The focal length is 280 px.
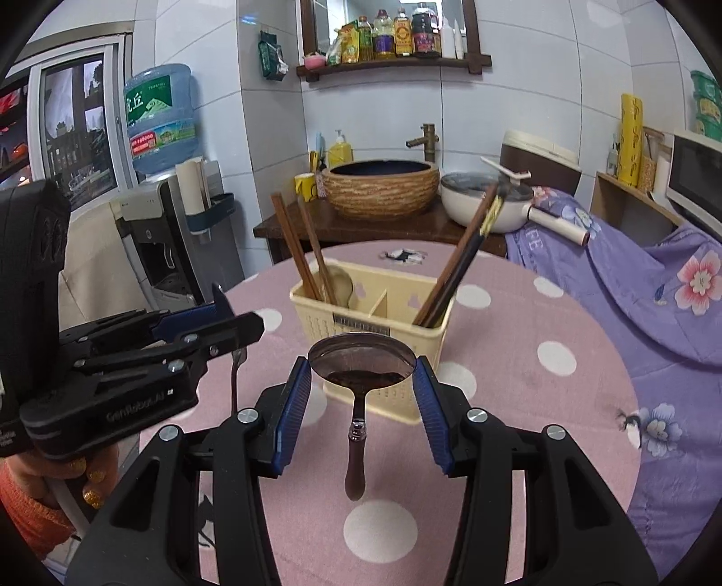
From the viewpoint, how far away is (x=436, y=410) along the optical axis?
8.4cm

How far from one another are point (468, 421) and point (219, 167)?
1.078 metres

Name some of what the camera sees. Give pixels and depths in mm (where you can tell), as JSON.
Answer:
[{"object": "round metal ladle", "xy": [361, 363], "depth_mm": 114}, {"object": "pink polka-dot cloth", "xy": [533, 405], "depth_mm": 281}, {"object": "cream utensil caddy", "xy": [374, 315]}, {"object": "woven-look basin", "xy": [381, 187], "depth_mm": 719}, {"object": "white pan", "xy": [462, 209], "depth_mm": 686}, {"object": "pale spoon", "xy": [341, 281], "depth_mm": 299}]

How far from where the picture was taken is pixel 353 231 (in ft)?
2.543

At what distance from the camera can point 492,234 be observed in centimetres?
70.5

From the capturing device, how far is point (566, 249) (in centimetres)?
56.2

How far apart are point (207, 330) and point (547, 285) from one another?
591mm

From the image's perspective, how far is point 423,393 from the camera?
0.101 m

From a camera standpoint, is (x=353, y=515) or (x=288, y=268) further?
(x=288, y=268)

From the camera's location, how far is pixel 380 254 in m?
0.639

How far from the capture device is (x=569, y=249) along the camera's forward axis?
0.556 meters

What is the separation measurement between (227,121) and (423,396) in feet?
3.332

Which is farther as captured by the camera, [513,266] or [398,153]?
[398,153]

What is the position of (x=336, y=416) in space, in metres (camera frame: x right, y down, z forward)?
(-0.029, 0.151, 0.309)

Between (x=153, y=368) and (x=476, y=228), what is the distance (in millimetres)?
234

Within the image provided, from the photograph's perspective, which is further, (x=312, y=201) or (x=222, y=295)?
(x=312, y=201)

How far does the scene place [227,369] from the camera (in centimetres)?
37.7

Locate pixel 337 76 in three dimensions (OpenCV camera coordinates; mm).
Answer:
(-97, -896, 907)
